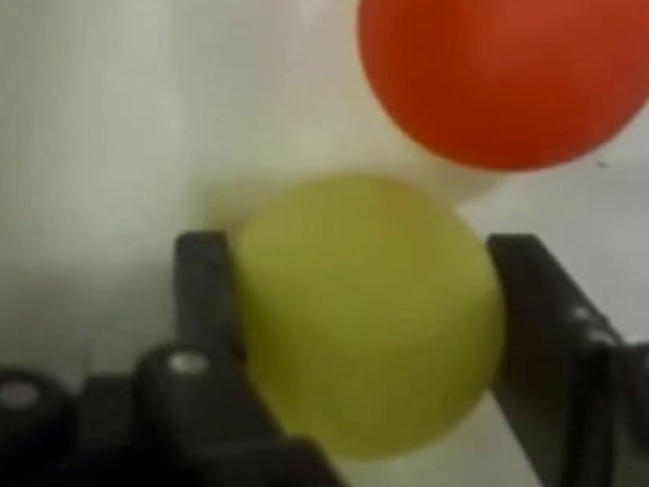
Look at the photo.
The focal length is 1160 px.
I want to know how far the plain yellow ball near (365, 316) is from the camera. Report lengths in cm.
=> 15.5
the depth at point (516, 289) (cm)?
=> 15.9
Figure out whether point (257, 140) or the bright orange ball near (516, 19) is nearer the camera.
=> bright orange ball near (516, 19)
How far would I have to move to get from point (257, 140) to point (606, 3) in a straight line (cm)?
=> 5.5
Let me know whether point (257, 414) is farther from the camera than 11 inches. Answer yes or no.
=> No
